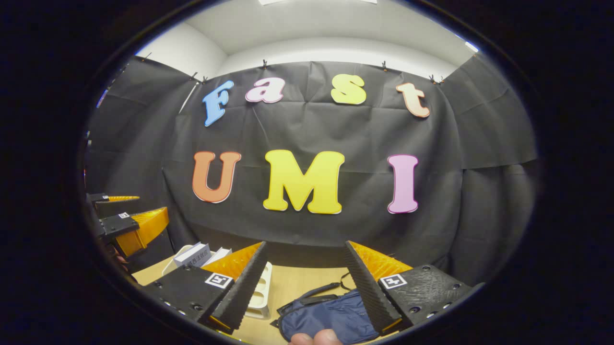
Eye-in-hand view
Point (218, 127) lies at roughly 0.714 m from the camera.
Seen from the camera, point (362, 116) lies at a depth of 0.649 m.
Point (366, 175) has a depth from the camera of 0.637 m.
